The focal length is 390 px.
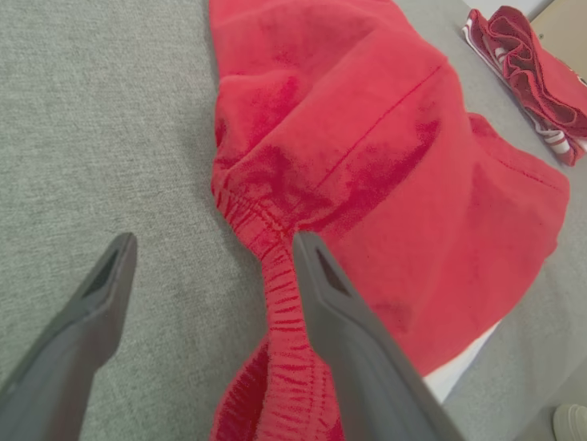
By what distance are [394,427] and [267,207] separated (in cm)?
10.0

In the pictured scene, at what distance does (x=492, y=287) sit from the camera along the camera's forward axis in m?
0.226

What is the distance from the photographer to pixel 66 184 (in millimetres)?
134

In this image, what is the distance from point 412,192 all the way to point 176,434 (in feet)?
0.391

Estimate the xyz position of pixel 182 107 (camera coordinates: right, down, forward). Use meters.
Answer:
(-0.053, -0.055, 0.183)

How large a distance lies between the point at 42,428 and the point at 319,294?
5.7 cm

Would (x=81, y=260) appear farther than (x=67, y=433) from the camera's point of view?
Yes

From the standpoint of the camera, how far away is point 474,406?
0.208 meters

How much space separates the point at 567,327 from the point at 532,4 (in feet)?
3.947

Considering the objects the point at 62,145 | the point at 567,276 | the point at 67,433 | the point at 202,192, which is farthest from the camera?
the point at 567,276

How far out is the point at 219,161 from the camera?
16.6cm

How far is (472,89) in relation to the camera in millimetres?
370

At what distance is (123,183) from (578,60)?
1.404 meters

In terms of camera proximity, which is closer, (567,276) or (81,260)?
(81,260)

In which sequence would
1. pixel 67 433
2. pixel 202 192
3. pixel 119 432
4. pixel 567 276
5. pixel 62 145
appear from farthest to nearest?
pixel 567 276 → pixel 202 192 → pixel 62 145 → pixel 119 432 → pixel 67 433

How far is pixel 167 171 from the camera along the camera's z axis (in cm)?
16.1

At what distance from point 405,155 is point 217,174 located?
0.073 metres

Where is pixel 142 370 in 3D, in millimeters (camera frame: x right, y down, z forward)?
(-51, 51, 123)

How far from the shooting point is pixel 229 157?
16.2cm

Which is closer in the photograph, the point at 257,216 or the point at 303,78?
the point at 257,216

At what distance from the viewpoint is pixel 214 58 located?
0.703 ft

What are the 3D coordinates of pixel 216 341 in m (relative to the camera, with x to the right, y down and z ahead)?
(-0.029, 0.046, 0.143)

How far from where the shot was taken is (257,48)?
19.6 cm
